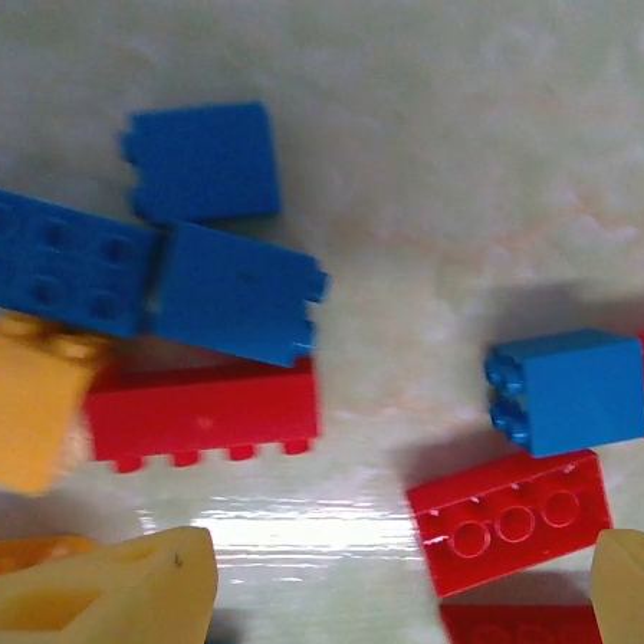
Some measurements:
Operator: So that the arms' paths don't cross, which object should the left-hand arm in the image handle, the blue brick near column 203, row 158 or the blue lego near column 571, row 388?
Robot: the blue brick
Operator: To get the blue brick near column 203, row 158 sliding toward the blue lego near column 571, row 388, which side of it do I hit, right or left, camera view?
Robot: left
